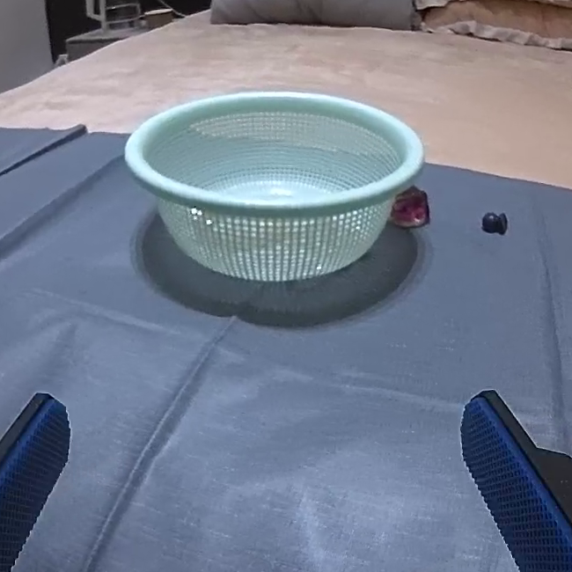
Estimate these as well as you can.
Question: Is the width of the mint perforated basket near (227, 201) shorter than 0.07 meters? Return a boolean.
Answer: False

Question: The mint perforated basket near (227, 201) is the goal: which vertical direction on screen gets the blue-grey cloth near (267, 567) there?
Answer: Up

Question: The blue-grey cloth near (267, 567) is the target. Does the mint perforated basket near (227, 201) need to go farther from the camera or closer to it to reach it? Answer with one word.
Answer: Closer

